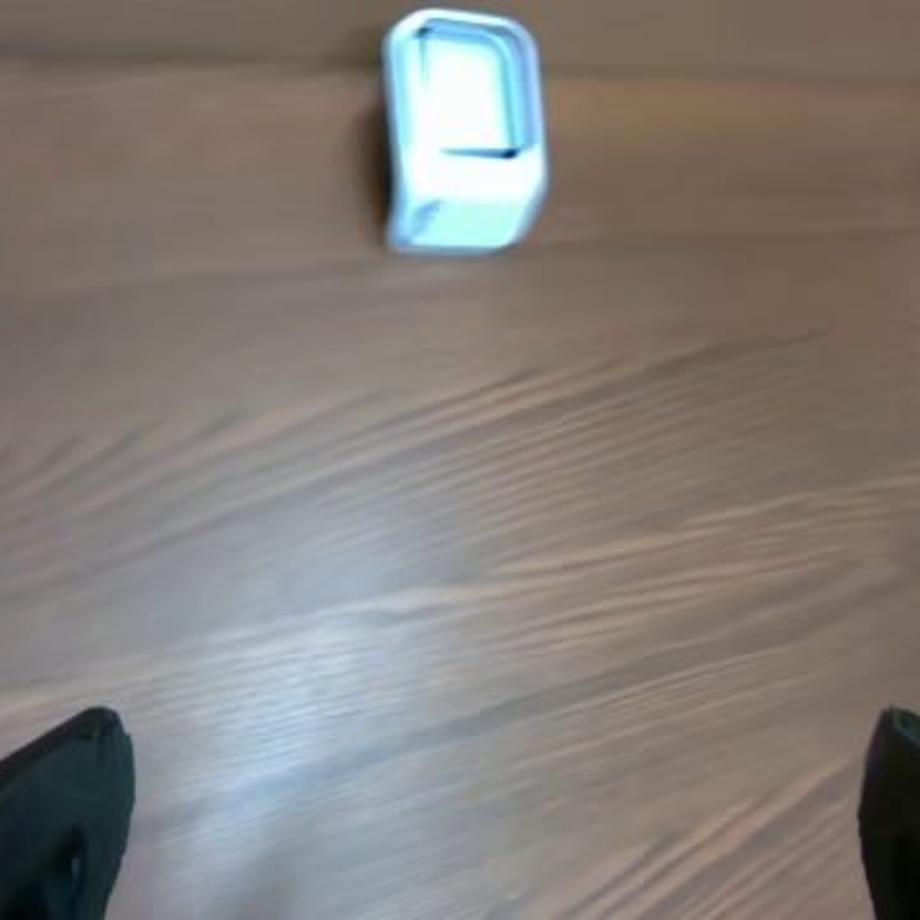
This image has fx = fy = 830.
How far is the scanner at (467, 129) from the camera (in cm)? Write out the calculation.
Actual size ≈ 9.8 cm
Endpoints: (390, 131), (543, 129)
Size in pixels = √((543 − 390)² + (131 − 129)²) = 153 px
Depth = focal length × actual size ÷ size in pixels = 830 × 9.8 ÷ 153 = 53.2 cm
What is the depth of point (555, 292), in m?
0.566
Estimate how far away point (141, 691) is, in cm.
39.2
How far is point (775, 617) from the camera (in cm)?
52.1
